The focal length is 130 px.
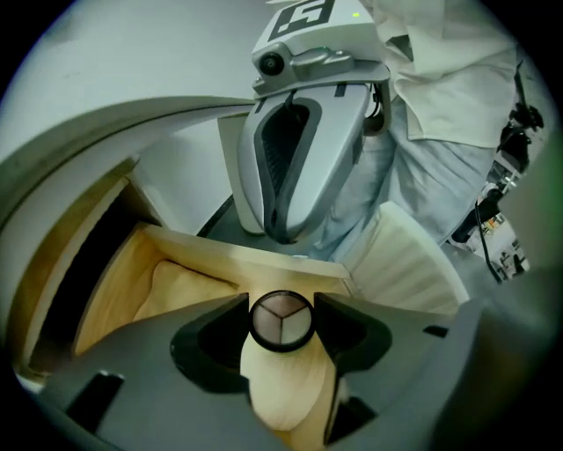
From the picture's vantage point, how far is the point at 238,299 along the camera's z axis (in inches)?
3.15

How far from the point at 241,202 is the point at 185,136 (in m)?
0.462

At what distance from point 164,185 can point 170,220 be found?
178 mm

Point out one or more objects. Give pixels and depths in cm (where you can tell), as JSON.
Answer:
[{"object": "open wooden drawer", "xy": [265, 269]}, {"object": "round makeup compact", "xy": [281, 321], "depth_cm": 7.9}]

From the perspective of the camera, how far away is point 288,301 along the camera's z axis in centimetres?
8.8

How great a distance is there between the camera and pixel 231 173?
591 mm

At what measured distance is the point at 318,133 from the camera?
0.059 metres

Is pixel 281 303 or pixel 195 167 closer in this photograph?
pixel 281 303

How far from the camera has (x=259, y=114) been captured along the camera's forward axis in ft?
0.259

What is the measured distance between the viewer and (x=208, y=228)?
0.834 metres

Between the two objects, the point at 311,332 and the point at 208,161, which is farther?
the point at 208,161

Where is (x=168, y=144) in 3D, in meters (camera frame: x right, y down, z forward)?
(-0.517, -0.375, 0.439)

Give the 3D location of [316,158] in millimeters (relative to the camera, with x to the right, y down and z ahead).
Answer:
(17, -33, 59)

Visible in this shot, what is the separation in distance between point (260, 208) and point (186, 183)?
2.524 ft

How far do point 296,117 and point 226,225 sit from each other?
2.975 feet

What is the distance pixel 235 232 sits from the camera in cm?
86.5

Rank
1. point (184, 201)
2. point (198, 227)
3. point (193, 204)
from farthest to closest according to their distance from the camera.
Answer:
point (198, 227) → point (193, 204) → point (184, 201)

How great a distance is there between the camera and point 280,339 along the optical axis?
70mm
